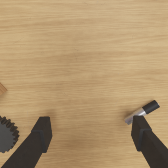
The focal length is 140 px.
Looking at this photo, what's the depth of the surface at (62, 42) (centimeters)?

Relative to the camera, the surface at (62, 42) sits at a depth of 14.3 cm.

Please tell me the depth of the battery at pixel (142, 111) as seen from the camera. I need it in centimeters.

The battery at pixel (142, 111) lies at roughly 15.8 cm from the camera.

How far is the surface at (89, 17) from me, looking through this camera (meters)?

The surface at (89, 17) lies at roughly 0.134 m from the camera.

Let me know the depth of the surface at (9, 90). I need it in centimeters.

The surface at (9, 90) appears at a camera distance of 16.3 cm.

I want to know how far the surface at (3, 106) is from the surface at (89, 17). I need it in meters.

The surface at (3, 106) and the surface at (89, 17) are 0.144 m apart.

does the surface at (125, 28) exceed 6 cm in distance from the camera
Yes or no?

yes

